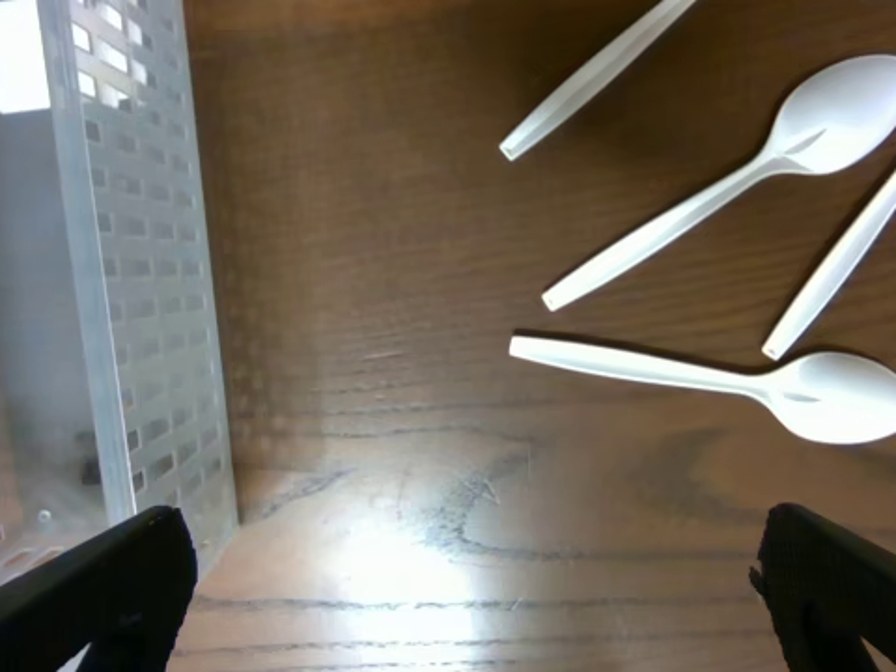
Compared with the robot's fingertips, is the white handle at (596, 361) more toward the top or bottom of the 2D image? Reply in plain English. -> The white handle at (596, 361) is nearer the top of the 2D image than the robot's fingertips.
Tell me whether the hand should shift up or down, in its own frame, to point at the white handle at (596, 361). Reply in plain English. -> In the gripper frame, pointing straight at the white handle at (596, 361) requires the gripper to move down.
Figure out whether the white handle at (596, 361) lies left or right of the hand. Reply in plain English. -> The lateral correction needed for the white handle at (596, 361) is to the right.
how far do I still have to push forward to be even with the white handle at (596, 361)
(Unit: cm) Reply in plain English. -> Counting only the direction the gripper points, the white handle at (596, 361) is ahead of the jaw tips by 15.1 centimeters.
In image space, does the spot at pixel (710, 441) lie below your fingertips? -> No.
